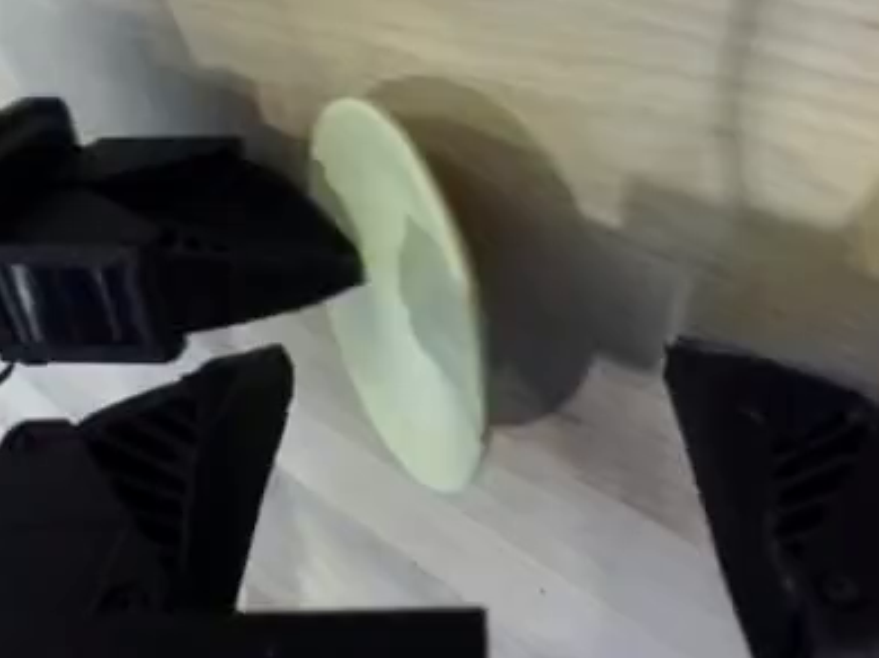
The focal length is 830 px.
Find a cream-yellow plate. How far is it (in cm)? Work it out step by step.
Pixel: (409, 316)
Endpoints: (374, 106), (429, 486)
Size in pixels = sqrt((429 - 374)**2 + (486 - 106)**2) = 384 px
Physical size ~ 11.2 cm
Distance = focal length * physical size / size in pixels = 830 * 11.2 / 384 = 24.2 cm
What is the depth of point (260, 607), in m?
0.470
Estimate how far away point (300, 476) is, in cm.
37.3
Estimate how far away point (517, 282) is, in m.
0.239
